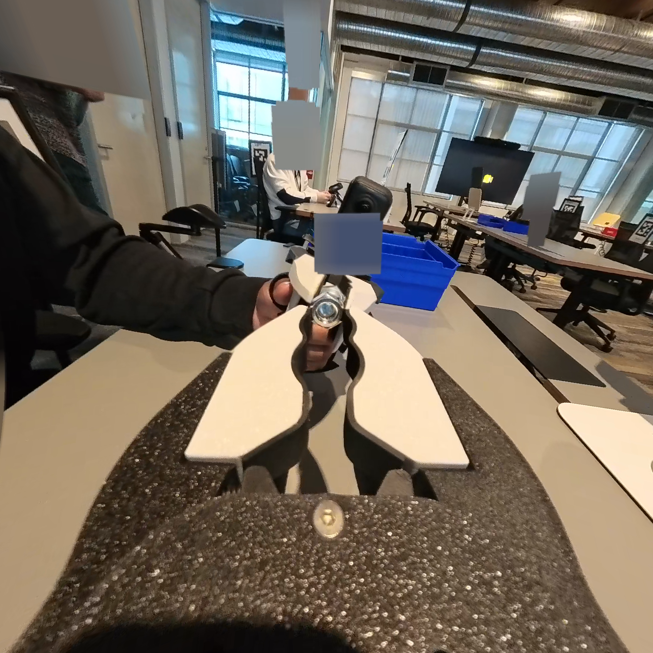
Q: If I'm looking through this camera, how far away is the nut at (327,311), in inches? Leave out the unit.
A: 5.4
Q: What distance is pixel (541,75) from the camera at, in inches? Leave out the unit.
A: 160.7
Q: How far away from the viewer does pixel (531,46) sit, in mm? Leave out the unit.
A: 3882
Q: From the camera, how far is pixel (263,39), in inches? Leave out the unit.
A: 160.7
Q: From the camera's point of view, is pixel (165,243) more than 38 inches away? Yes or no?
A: no
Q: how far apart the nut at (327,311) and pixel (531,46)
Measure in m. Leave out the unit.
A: 6.174
